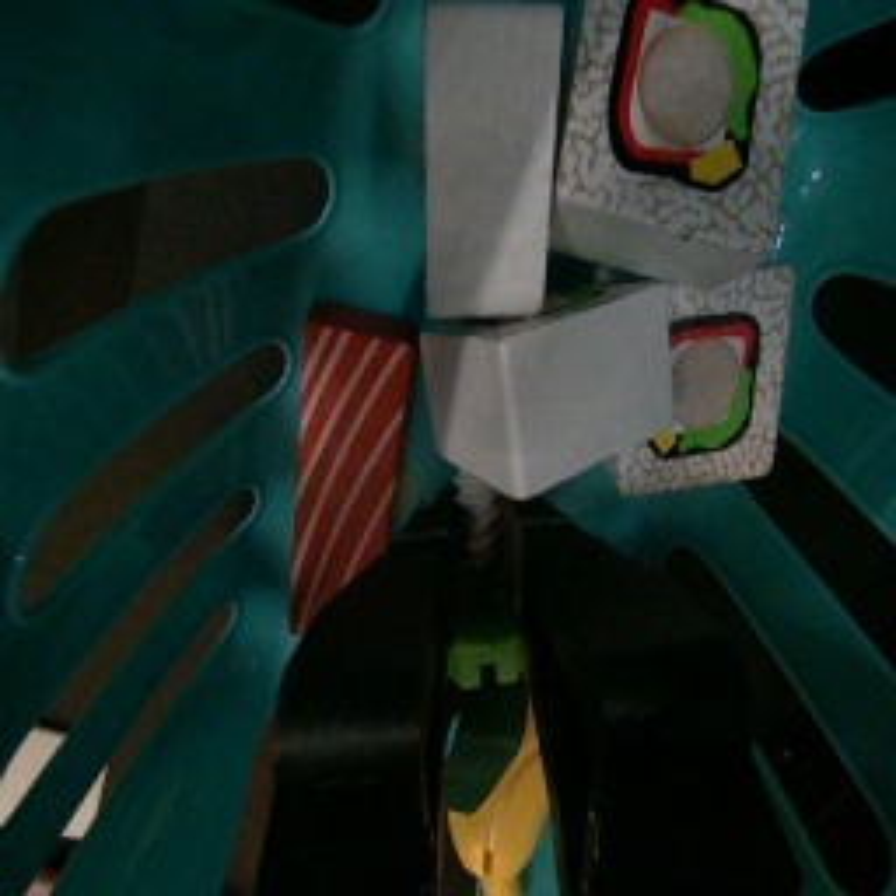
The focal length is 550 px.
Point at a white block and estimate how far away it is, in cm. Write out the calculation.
Pixel: (491, 71)
Edges: (428, 161), (551, 161)
Apparent span = 551 - 428 = 123 px
Physical span ~ 2.2 cm
Depth = focal length * physical span / apparent span = 550 * 2.2 / 123 = 9.8 cm
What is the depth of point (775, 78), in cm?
9.8
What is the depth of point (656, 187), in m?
0.10
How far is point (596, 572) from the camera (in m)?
0.09
